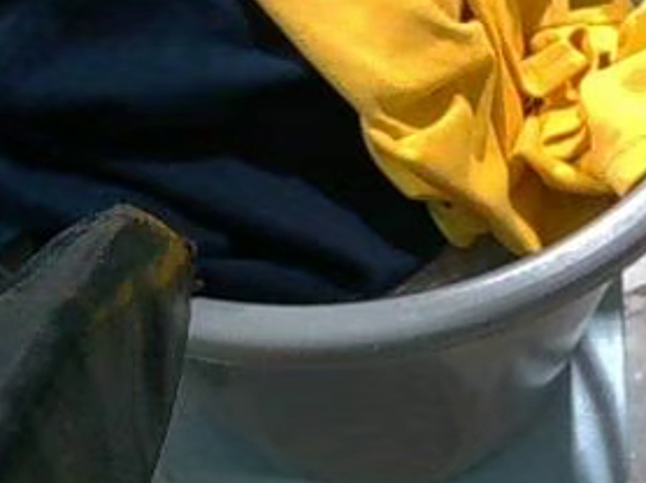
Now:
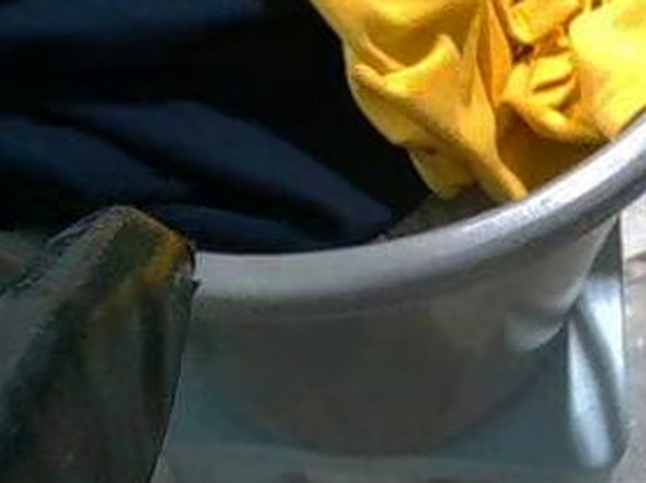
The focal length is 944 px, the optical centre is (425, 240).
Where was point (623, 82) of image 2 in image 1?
[632, 141]
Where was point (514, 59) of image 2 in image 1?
[525, 112]
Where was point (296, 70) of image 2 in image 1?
[324, 128]
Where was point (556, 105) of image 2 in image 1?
[566, 157]
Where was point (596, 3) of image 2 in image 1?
[603, 60]
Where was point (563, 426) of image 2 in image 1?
[566, 461]
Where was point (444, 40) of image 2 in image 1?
[459, 101]
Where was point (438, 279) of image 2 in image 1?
[460, 329]
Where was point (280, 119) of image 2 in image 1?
[308, 175]
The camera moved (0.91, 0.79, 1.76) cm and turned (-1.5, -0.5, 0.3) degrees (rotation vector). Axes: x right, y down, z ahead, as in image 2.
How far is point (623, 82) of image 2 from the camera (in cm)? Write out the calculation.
In image 1: (632, 141)
Lens distortion: small
Corrected for the turn = (632, 141) rotated by (1.5, 0.5, -0.3) degrees = (641, 115)
Parallax in y = 115 - 82 = 33 px
Pixels from centre = 115 - 240 = -125 px
Depth = (focal length * move down - pixels from centre * move ahead) / parallax = (944 * 0.79 - (-125) * 1.76) / 33 = (745.76 - (-220)) / 33 = 965.76 / 33 = 29.3 cm
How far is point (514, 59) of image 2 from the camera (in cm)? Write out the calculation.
In image 1: (525, 112)
Lens distortion: small
Corrected for the turn = (525, 112) rotated by (1.5, 0.5, -0.3) degrees = (533, 86)
Parallax in y = 86 - 59 = 27 px
Pixels from centre = 86 - 240 = -154 px
Depth = (focal length * move down - pixels from centre * move ahead) / parallax = (944 * 0.79 - (-154) * 1.76) / 27 = (745.76 - (-271.04)) / 27 = 1016.8 / 27 = 37.7 cm
